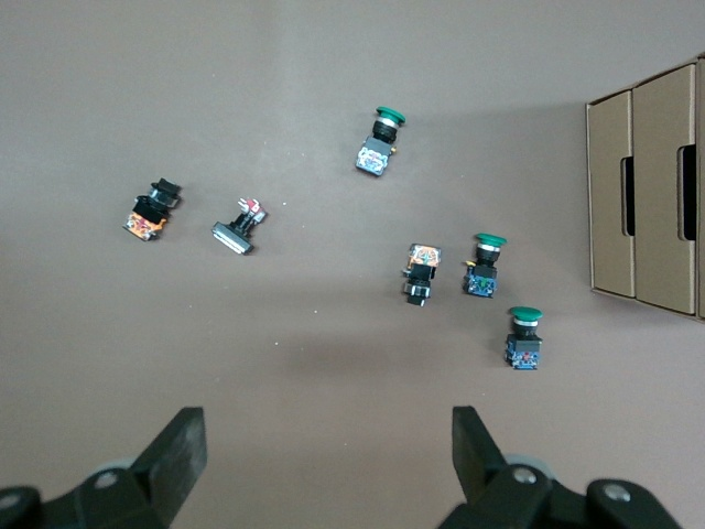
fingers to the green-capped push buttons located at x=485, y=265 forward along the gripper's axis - 0.39 m
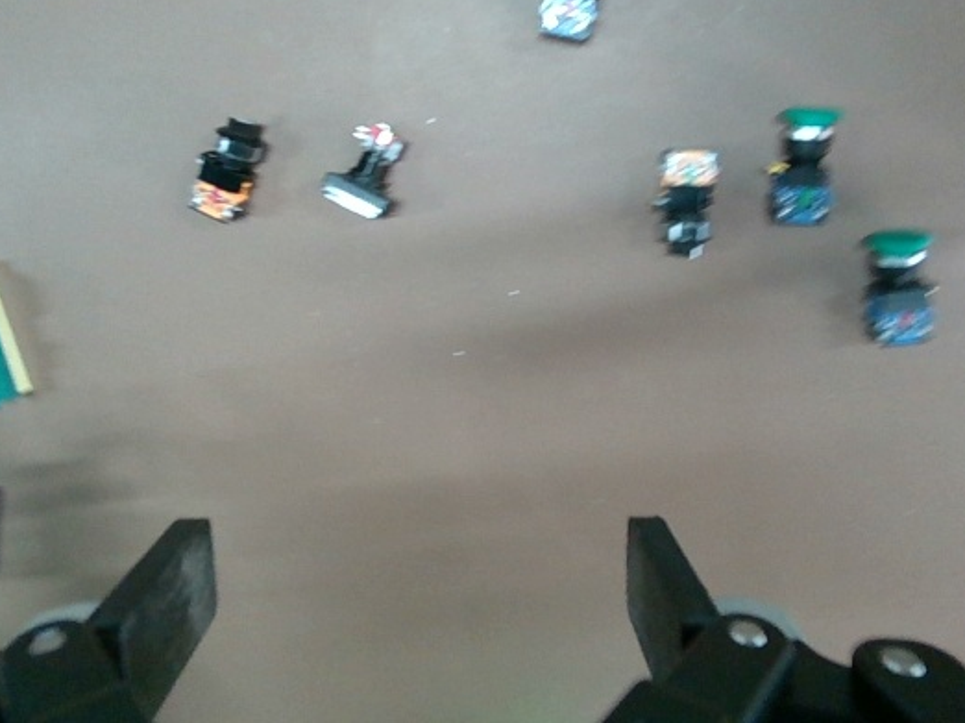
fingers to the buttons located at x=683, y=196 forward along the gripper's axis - 0.36 m
